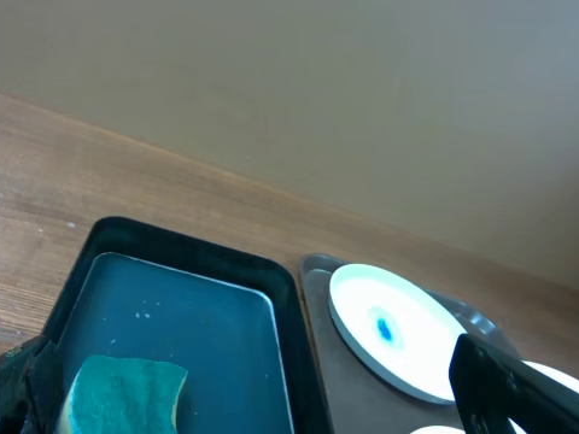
(1) Relative to my gripper, is the green sponge on the left or the right?
Solution: left
(2) How far must the arm move sideways so the gripper is aligned with the back plate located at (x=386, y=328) (cm)?
Solution: right 14.6
(3) How far forward must the end effector still travel before its fingertips draw even with the green sponge (cm)?
Solution: 8.8
(4) How far forward, along the gripper's axis, is the back plate from the tips of the jaws (cm)?
Solution: 27.0
